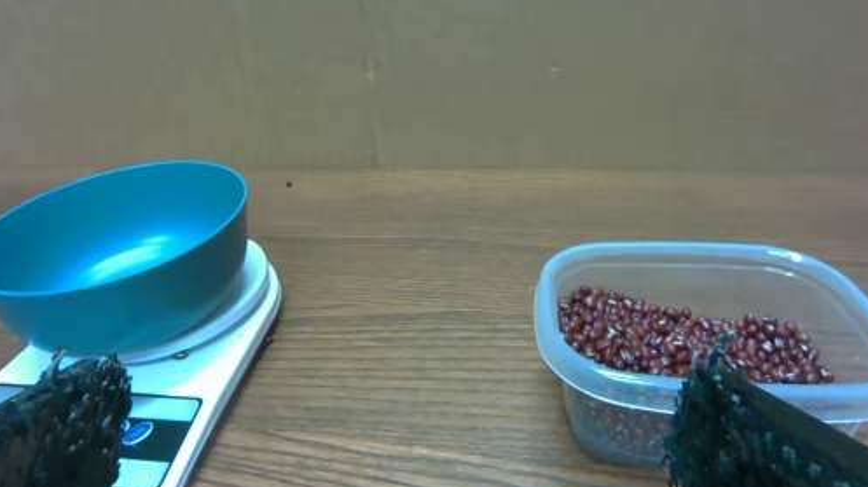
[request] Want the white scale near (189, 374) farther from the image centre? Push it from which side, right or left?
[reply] right
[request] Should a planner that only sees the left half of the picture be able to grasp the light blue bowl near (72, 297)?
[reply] yes
